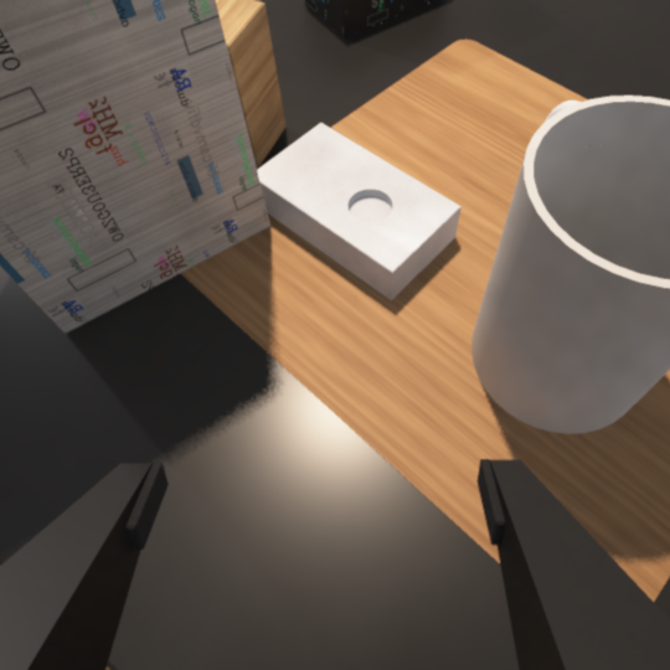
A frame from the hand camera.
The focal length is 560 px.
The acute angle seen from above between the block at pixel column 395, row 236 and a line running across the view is 43 deg.
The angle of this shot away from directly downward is 31 deg.
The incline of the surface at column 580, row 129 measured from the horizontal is 90 deg.
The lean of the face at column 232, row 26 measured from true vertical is 89 deg.
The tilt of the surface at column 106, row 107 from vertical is 0 deg.
